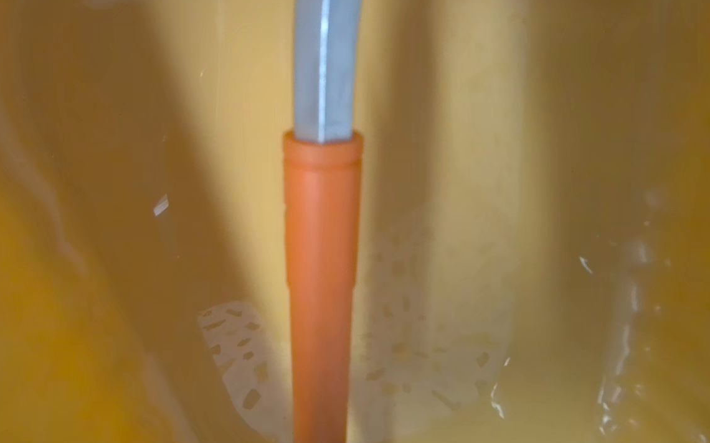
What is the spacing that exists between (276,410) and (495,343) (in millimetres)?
65

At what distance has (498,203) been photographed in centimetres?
10.2

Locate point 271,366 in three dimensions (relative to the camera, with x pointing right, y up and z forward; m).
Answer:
(-0.022, -0.036, 0.108)

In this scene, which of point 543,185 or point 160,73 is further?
point 543,185

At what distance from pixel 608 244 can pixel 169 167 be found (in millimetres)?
109

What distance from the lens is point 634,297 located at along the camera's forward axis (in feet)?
0.409

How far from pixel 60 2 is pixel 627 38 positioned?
10.4 cm

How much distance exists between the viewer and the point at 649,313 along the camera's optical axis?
0.126 m

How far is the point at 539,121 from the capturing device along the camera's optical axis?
3.70 inches

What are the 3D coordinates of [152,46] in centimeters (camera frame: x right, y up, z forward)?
(-3.5, 2.8, 7.0)

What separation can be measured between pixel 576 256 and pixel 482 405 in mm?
52

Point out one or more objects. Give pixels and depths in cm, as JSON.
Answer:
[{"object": "orange-sleeved hex key", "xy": [320, 251], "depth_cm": 6.1}]

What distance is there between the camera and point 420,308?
4.40 inches

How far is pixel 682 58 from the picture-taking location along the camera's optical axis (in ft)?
0.304

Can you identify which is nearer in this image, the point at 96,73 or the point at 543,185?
the point at 96,73

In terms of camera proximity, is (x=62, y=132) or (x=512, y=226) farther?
(x=512, y=226)

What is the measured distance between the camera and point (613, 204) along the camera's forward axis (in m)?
0.109

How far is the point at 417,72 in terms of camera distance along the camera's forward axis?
0.276ft
